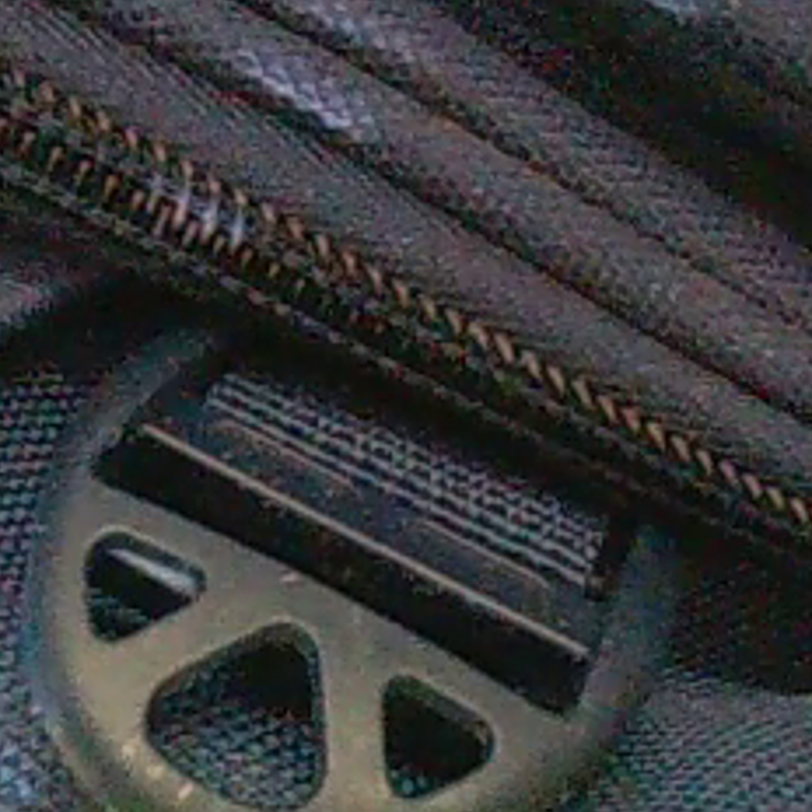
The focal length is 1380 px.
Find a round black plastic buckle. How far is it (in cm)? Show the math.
Position in the image: (334, 698)
Edge pixels: (45, 525), (587, 772)
Apparent size = sqrt((587 - 45)^2 + (772 - 525)^2) = 596 px
Real size ≈ 3.1 cm
Distance = focal length * real size / apparent size = 1380 * 3.1 / 596 = 7.2 cm
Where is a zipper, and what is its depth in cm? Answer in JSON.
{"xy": [8, 127], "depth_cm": 7.7}
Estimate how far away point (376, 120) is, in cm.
7.8
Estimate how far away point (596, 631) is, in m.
0.076
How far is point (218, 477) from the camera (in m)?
0.075
